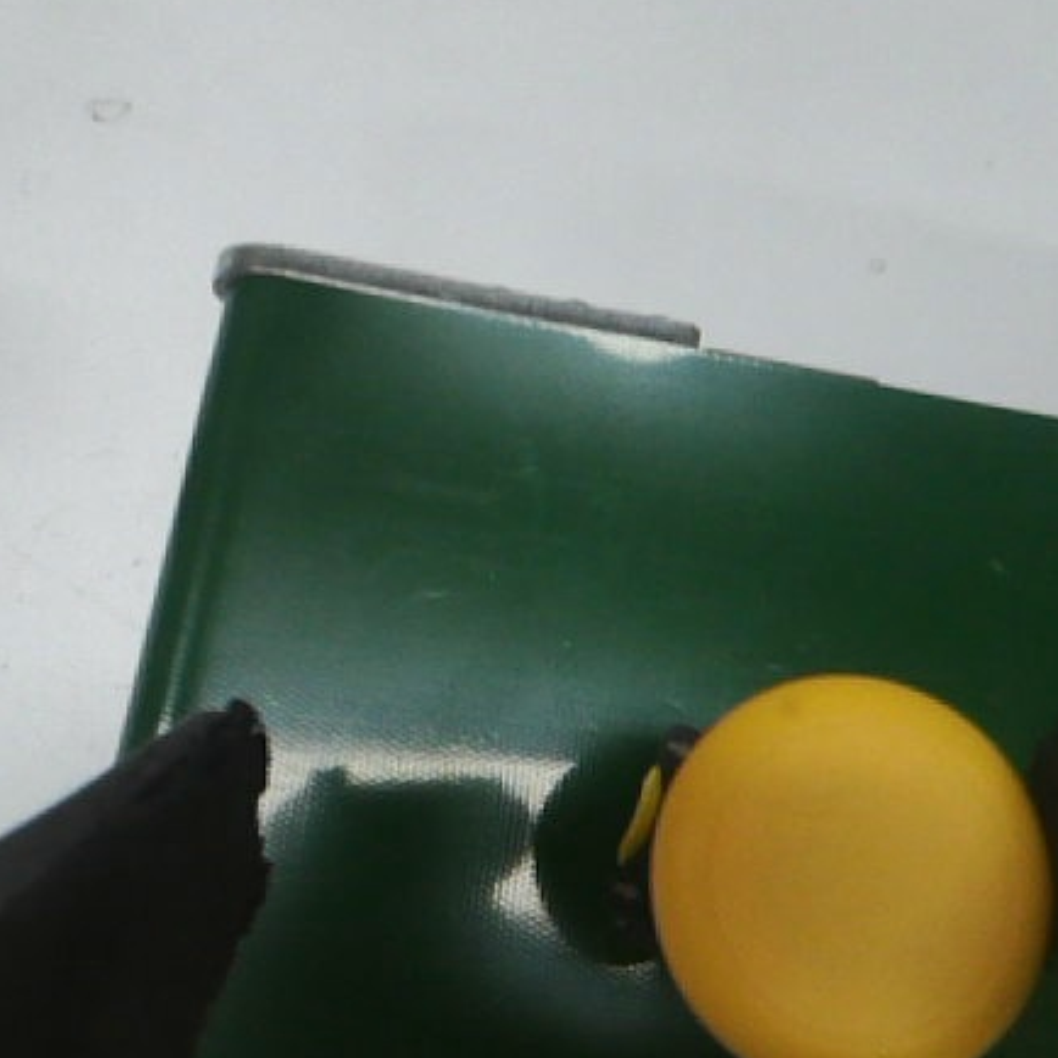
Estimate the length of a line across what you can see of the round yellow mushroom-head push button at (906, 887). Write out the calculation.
Actual size ≈ 3.8 cm
Opposite edges: (652, 887), (1049, 887)
Size in pixels = 1049 − 652 = 397 px
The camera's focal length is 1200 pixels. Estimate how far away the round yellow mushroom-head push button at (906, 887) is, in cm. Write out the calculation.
Depth = focal length × actual size ÷ size in pixels = 1200 × 3.8 ÷ 397 = 11.5 cm
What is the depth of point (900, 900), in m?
0.11
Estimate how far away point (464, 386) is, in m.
0.20
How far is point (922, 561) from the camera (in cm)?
20.4
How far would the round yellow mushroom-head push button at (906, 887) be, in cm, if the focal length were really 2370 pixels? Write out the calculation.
Depth = focal length × actual size ÷ size in pixels = 2370 × 3.8 ÷ 397 = 22.7 cm
